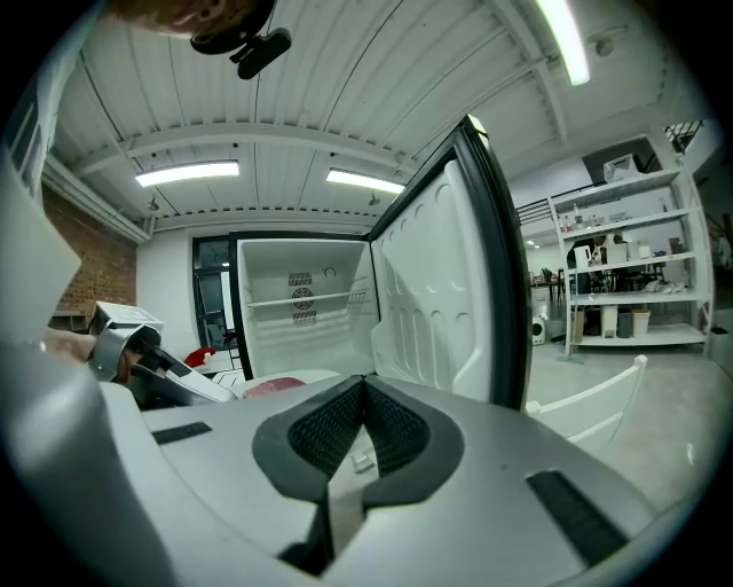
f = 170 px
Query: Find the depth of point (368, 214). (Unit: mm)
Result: 4012
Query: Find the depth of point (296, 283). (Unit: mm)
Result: 625
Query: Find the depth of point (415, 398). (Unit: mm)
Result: 77
